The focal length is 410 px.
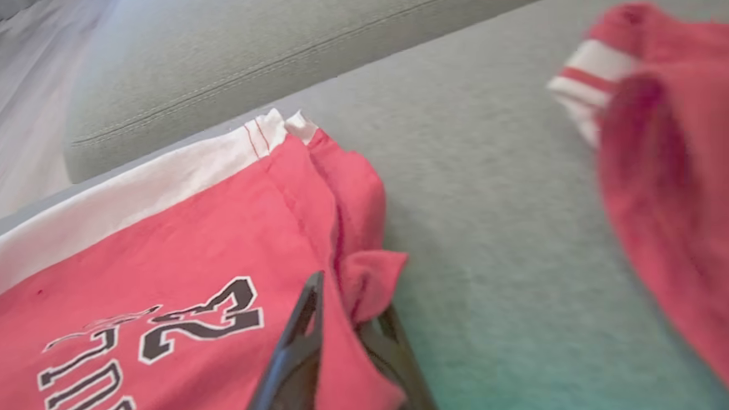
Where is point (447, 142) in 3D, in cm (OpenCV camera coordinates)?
(3.2, -2.4, 16.8)

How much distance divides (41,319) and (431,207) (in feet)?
0.51

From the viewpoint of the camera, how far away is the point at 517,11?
0.26m

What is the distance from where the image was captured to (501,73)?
19.6 cm

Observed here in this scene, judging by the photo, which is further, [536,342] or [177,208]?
[177,208]

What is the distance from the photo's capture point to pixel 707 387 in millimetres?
88

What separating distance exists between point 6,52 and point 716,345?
10.104ft

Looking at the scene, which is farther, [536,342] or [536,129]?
[536,129]

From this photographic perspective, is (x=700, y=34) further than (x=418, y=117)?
No

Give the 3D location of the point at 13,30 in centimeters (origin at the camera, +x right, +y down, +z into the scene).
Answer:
(-221.7, -111.3, 251.8)

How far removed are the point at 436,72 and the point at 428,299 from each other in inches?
5.35

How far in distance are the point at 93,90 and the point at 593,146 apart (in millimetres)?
446

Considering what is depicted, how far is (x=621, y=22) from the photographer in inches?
5.00

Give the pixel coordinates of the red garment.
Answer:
(53, 350)

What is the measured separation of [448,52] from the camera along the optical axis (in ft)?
0.76

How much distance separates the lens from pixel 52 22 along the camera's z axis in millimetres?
2271

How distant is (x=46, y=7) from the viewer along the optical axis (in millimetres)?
2640

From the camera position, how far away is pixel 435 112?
18.7cm
